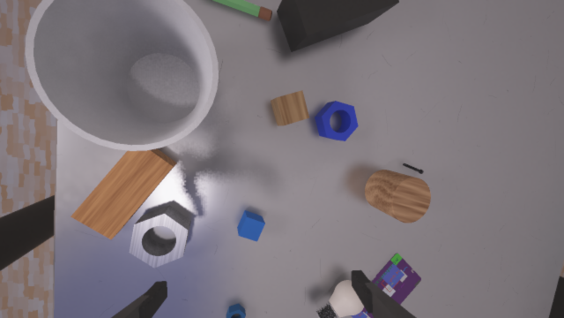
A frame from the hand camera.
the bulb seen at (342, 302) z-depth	231 mm
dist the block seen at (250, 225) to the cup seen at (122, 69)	153 mm
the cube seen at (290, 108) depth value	194 mm
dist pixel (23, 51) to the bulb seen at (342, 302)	1243 mm
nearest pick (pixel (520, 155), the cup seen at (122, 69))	The cup seen at (122, 69)
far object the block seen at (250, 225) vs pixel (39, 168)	Pixel (39, 168)
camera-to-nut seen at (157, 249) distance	196 mm
